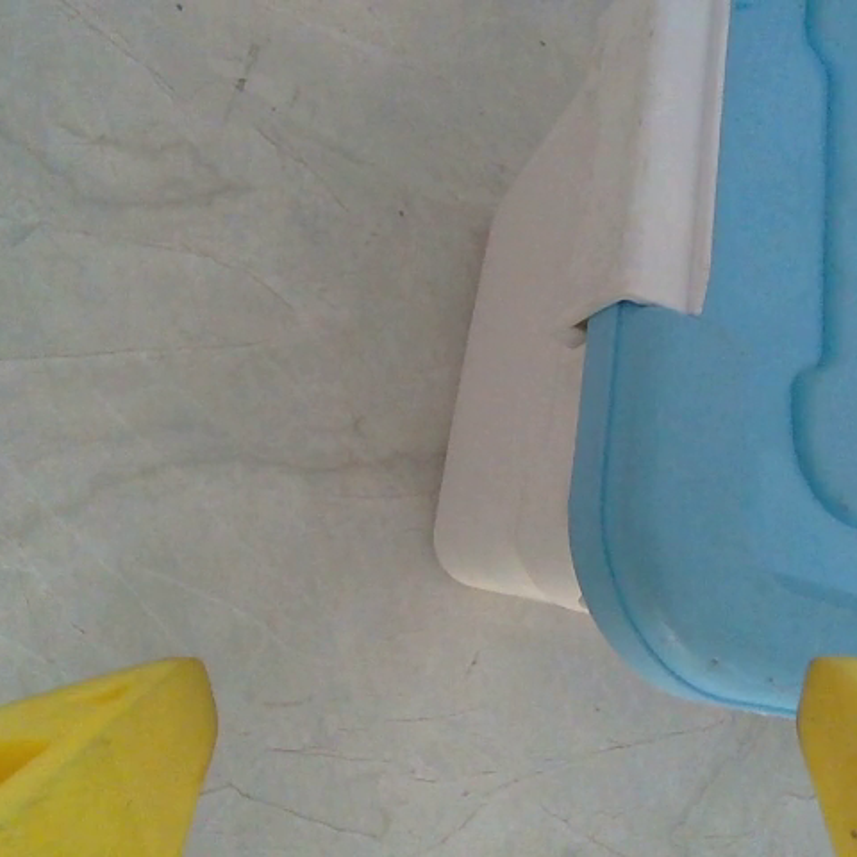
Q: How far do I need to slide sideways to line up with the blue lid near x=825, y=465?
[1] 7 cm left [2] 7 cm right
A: [2]
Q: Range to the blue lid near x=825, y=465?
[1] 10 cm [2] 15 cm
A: [2]
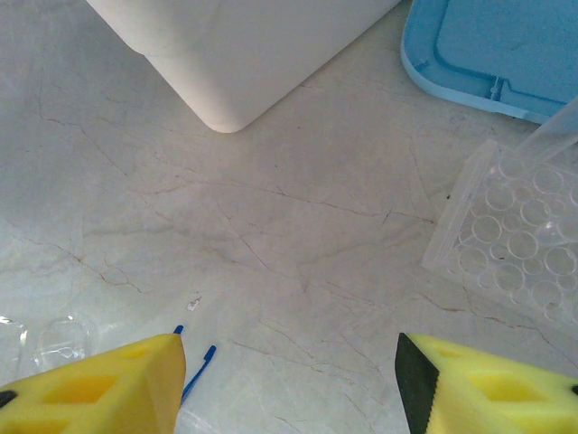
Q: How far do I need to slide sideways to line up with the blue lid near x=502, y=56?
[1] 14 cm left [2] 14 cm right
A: [2]
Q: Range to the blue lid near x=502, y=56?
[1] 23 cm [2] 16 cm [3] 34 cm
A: [1]
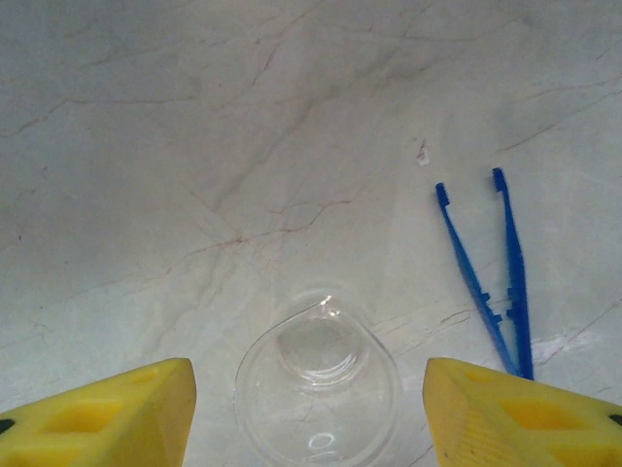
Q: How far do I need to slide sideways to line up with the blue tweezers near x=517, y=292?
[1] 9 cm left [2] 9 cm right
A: [2]
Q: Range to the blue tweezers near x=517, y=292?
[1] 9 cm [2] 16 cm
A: [2]
